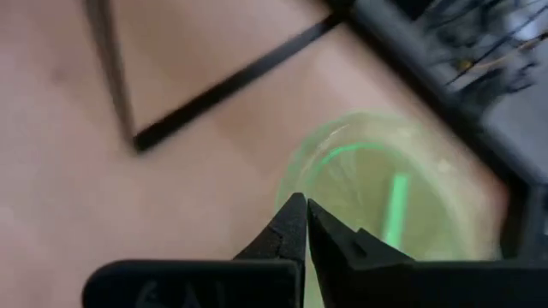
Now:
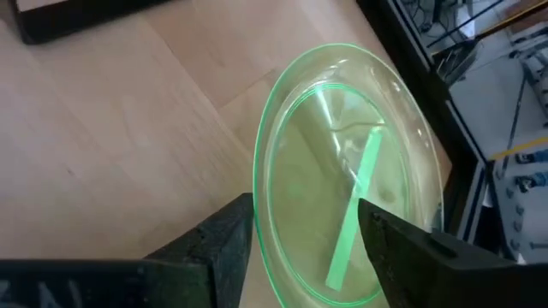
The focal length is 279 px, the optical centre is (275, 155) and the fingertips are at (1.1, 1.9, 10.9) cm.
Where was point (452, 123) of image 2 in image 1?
[492, 154]
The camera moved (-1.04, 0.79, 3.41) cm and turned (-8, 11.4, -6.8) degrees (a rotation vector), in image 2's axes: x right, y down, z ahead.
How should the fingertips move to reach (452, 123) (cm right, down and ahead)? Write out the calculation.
Same point in image 1: (492, 154)
Lens distortion: small
Without the rotation = (492, 154) rotated by (8, -11.4, 6.8) degrees = (416, 137)
Shift in x = 416 - 452 = -36 px
Pixels from centre = 416 - 275 = 141 px
Depth = (focal length * move right - pixels from centre * move ahead) / shift = (279 * (-1.04) - 141 * 3.41) / (-36) = (-290.16 - 480.81) / (-36) = -770.97 / (-36) = 21.4 cm
Right of the camera = (x - centre x) * depth / focal length = (452 - 275) * 21.4 / 279 = 13.6 cm
Down from the camera = (y - centre y) * depth / focal length = (123 - 155) * 21.4 / 279 = -2.5 cm
Offset = (right, down, depth) - fingertips = (13.6, -2.5, 21.4) - (1.1, 1.9, 10.9) = (12.5, -4.4, 10.5) cm
Would closing now pinch that exact spot? no
